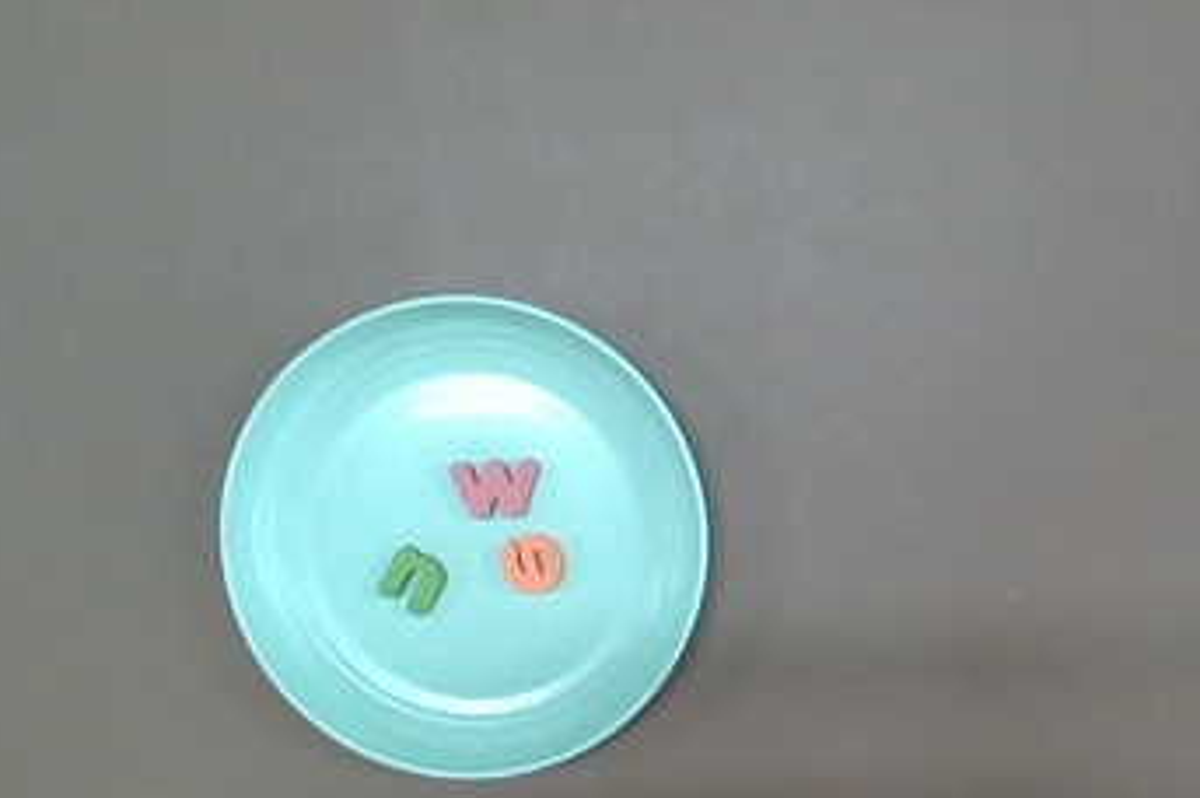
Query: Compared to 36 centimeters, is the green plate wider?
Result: No.
